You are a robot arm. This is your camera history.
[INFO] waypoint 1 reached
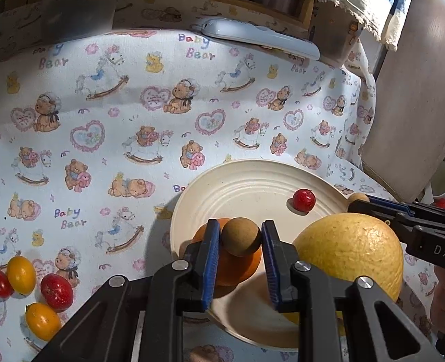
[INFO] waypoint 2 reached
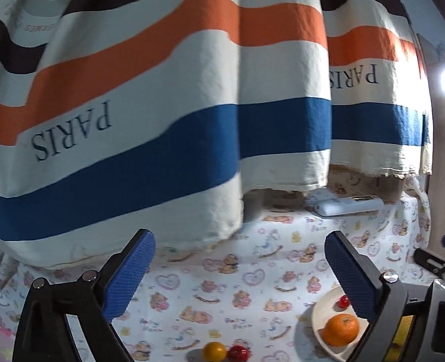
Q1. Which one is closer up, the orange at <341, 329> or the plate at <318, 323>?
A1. The orange.

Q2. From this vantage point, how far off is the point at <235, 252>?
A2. Approximately 28.7 centimetres.

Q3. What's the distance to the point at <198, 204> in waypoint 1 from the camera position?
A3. Approximately 18.3 centimetres.

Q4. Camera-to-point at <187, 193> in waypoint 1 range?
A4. Approximately 17.7 centimetres.

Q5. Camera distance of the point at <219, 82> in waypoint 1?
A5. Approximately 19.3 centimetres.

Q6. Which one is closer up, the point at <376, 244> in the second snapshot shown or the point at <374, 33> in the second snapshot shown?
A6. The point at <374, 33> in the second snapshot shown.

